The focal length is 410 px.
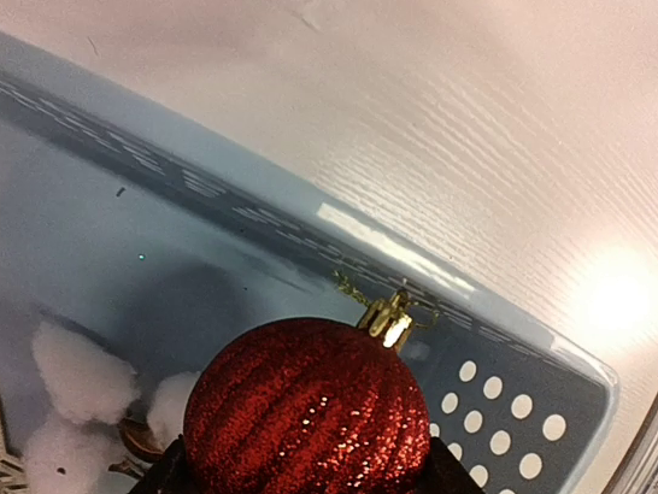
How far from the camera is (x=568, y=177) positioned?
18.5 cm

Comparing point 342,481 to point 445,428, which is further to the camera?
point 445,428

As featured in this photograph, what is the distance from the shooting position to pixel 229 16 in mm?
128

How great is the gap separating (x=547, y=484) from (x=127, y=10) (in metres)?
0.211

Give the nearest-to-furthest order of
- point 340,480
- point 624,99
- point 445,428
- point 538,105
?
point 340,480 < point 445,428 < point 538,105 < point 624,99

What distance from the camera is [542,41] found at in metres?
0.171

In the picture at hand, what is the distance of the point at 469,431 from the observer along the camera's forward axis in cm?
13.6

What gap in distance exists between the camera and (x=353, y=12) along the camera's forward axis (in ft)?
0.463

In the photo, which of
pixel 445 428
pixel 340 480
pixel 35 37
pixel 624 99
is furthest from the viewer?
pixel 624 99

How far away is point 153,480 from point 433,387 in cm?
12.1

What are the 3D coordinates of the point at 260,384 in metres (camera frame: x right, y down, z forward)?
(-0.013, 0.026, 0.073)

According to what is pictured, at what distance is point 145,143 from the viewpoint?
0.125 meters

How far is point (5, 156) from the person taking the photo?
10.8 centimetres

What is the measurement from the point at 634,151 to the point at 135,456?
12.06 inches

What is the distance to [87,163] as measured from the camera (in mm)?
118

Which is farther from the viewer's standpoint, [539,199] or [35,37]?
[539,199]

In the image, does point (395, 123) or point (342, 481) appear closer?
point (342, 481)

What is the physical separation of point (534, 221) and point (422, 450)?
14.2cm

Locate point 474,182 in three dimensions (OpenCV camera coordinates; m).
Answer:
(0.062, -0.028, 0.168)

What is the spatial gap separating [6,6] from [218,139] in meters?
0.102

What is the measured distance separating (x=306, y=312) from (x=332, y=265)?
1.9 centimetres

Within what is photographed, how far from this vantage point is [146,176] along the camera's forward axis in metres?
0.125

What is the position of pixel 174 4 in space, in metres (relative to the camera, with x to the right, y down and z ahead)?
(-0.054, -0.087, 0.121)
